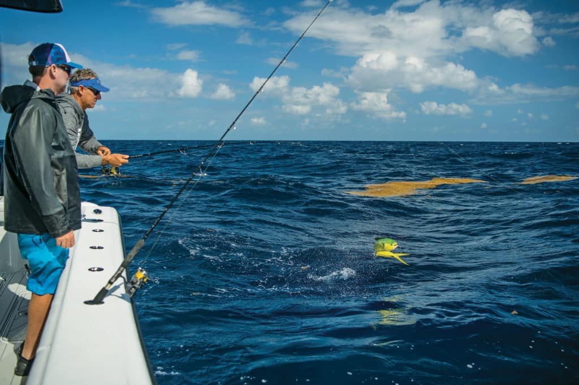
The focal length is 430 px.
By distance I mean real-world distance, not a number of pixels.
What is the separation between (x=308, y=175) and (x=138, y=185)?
6503 mm

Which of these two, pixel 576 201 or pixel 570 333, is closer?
pixel 570 333

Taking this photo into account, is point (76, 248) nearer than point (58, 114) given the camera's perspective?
No

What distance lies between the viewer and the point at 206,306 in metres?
4.21

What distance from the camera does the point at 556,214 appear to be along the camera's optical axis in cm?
866

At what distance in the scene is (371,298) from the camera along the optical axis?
4.52m

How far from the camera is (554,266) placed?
541 cm

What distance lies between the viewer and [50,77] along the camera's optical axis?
7.67 feet

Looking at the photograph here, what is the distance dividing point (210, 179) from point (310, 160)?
34.6 ft

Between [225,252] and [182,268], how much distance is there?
3.01ft

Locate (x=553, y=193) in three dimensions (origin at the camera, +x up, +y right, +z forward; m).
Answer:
(-0.02, 7.14, 11.51)

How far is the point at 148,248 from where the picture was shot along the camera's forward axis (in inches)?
241

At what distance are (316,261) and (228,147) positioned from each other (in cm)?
3264

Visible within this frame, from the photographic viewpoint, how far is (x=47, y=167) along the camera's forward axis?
2102mm

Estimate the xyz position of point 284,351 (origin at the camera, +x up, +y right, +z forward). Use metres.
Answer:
(-1.23, -0.04, 3.29)

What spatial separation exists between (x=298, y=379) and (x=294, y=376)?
0.14ft

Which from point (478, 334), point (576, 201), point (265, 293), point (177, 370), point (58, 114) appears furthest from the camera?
point (576, 201)

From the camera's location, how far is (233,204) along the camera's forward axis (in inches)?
389

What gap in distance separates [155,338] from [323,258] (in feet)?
9.88

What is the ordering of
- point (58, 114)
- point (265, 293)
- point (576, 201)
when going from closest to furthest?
1. point (58, 114)
2. point (265, 293)
3. point (576, 201)

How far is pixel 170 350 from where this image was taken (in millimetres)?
3295

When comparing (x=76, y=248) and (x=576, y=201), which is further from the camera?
(x=576, y=201)

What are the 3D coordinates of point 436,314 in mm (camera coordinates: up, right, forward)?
(-1145, 1378, 3979)
